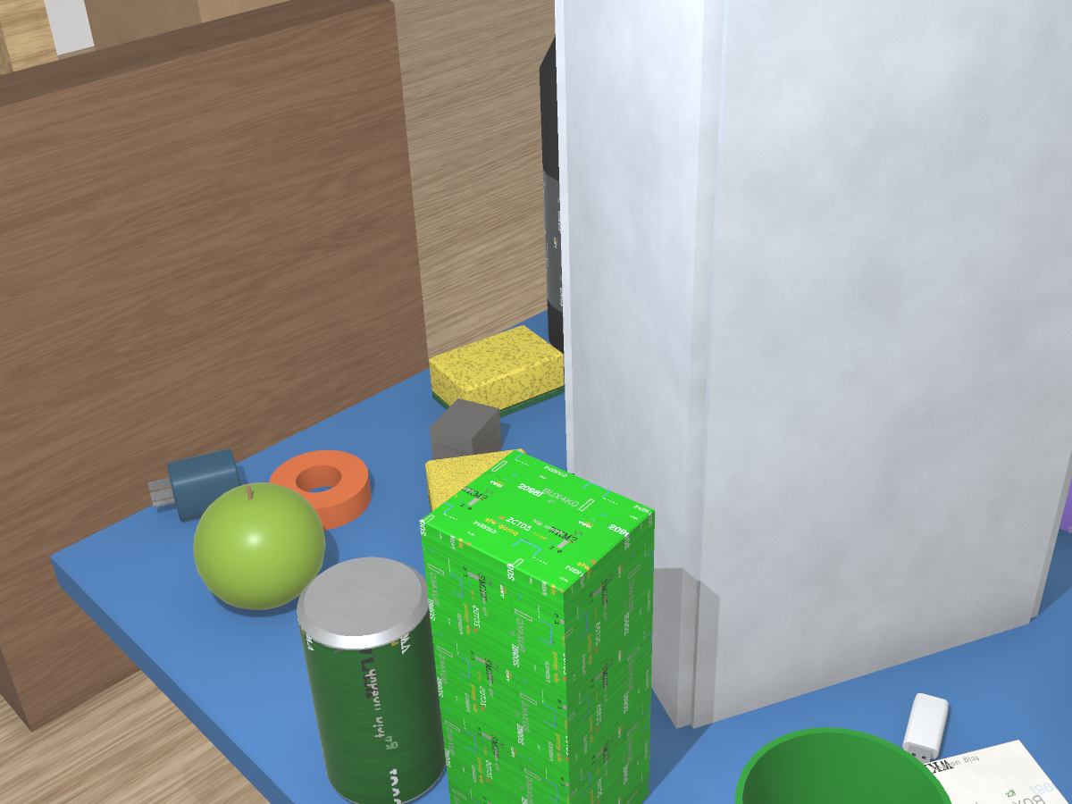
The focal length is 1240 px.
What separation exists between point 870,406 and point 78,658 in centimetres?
162.1

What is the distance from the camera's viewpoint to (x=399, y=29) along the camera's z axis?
4.979 metres

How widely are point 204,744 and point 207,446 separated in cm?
45.4

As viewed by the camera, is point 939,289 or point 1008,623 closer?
point 939,289

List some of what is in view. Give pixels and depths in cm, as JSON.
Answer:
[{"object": "box", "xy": [542, 637], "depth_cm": 53.3}, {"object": "plug", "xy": [196, 482], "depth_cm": 85.0}]

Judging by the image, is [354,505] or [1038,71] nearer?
[1038,71]

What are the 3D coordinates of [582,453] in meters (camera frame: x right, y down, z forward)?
(0.028, 0.031, 0.749)

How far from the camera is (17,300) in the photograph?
1.632m

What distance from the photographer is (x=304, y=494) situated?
33.74 inches

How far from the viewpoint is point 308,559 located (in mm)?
762

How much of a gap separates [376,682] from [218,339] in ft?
4.454

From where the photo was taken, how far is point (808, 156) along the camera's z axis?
20.66 inches

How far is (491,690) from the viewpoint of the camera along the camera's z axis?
578mm

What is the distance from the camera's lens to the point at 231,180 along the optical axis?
178.9cm

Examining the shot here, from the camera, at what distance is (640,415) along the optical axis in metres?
0.640

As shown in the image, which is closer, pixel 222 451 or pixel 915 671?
pixel 915 671

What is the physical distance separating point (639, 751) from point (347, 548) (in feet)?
0.941

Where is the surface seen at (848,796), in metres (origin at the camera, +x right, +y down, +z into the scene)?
(0.139, 0.175, 0.553)
